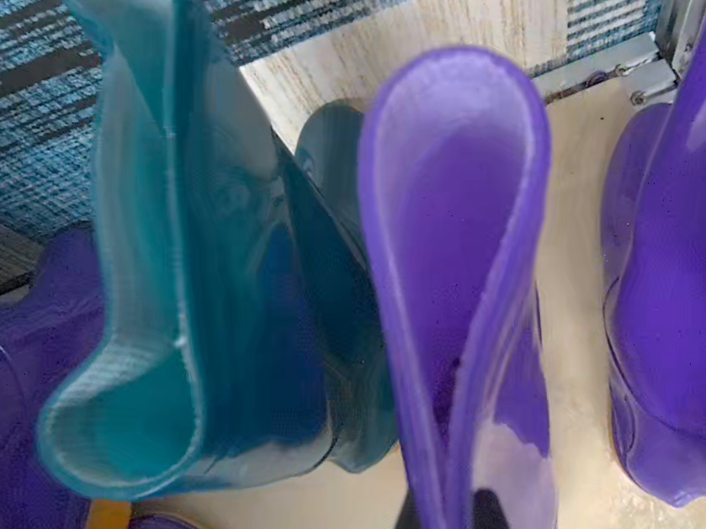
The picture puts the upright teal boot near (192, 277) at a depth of 6.5 in.
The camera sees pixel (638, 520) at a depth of 13.1 in.
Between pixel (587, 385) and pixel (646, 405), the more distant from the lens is pixel (587, 385).
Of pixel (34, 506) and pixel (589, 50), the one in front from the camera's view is pixel (34, 506).
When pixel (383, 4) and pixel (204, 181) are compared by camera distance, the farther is pixel (383, 4).
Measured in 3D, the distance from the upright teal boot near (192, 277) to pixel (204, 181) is 1.3 in.
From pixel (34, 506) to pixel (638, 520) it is 13.4 in.
